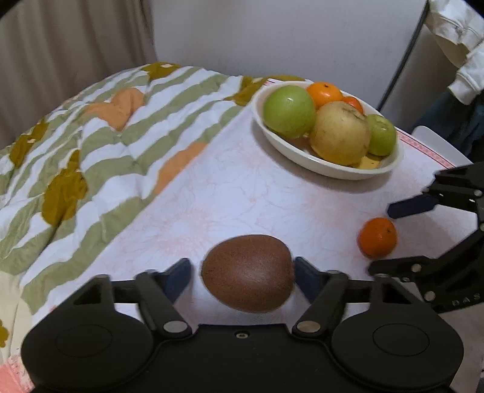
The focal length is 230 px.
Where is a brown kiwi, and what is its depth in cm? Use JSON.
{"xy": [247, 272], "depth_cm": 13.0}
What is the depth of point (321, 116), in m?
0.204
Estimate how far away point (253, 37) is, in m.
0.713
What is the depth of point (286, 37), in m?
0.652
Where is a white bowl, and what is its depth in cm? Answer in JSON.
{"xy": [301, 156], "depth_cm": 19.9}
